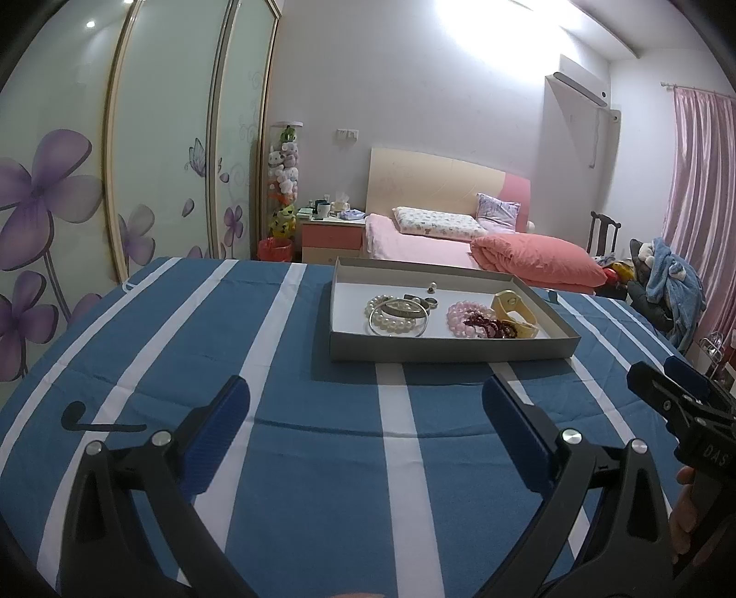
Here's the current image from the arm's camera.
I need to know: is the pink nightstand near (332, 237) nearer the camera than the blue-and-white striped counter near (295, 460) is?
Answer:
no
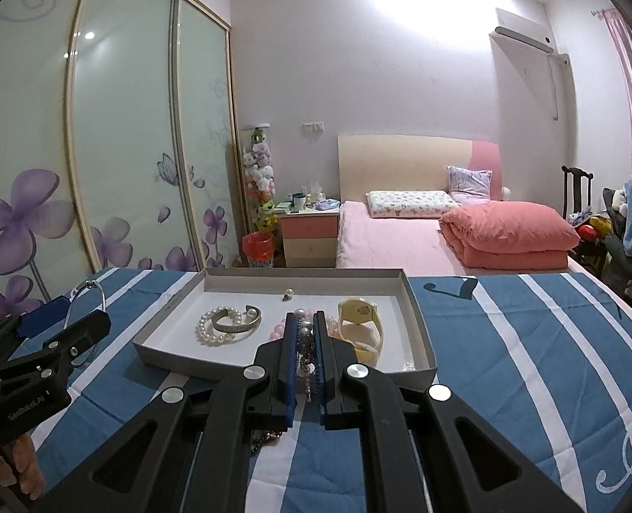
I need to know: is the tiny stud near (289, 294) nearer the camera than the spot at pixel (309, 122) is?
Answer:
yes
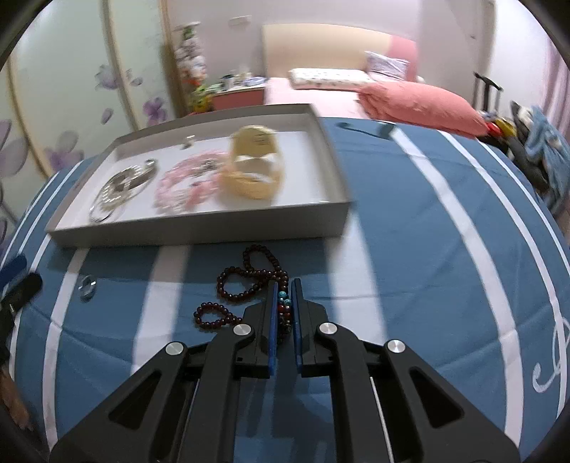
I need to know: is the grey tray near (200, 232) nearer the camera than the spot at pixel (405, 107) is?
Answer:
yes
